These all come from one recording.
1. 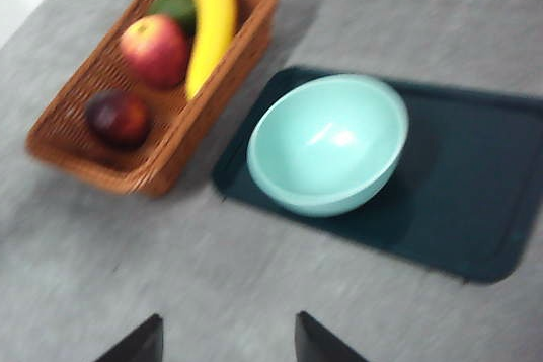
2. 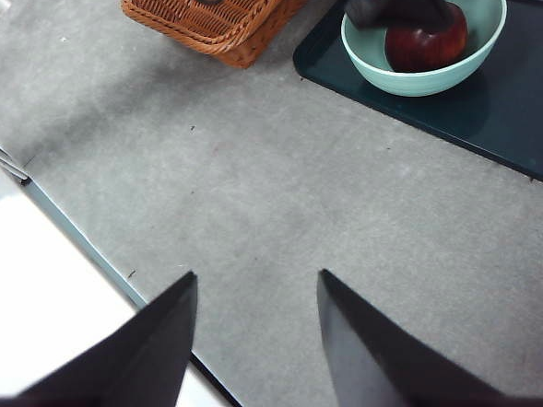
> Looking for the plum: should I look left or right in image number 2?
right
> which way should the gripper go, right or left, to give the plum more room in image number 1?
right
